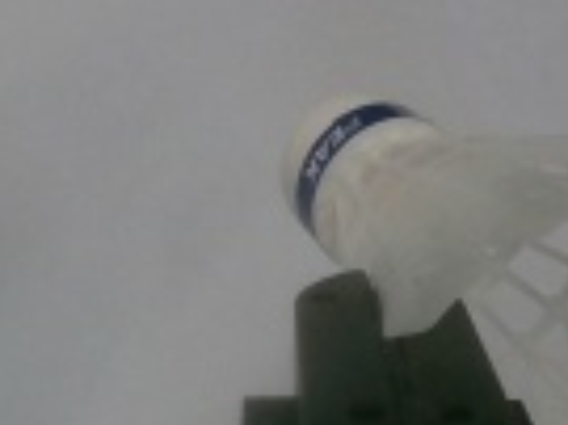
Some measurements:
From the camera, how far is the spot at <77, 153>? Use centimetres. about 25.8 cm
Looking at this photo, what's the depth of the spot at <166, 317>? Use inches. about 9.6 in
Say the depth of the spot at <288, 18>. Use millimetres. about 305 mm
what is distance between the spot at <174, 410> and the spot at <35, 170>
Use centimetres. about 7.7 cm
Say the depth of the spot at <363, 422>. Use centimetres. about 8.2 cm
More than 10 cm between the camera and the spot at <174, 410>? yes
